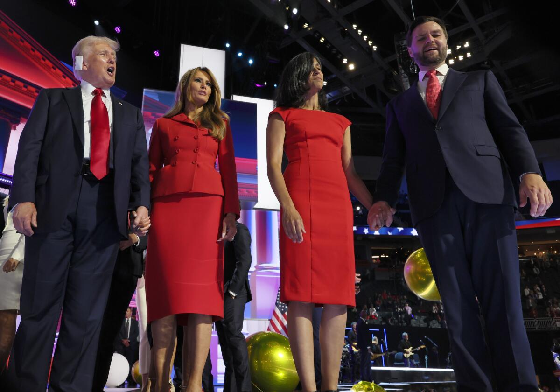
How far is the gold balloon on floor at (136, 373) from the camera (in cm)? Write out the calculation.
Edge pixels: (136, 361), (140, 385)
Physical size ≈ 33.6 cm
Size in pixels = √((140 − 136)² + (385 − 361)²) = 24 px
Focal length ≈ 460 px
Depth = focal length × physical size ÷ size in pixels = 460 × 33.6 ÷ 24 = 644.0 cm
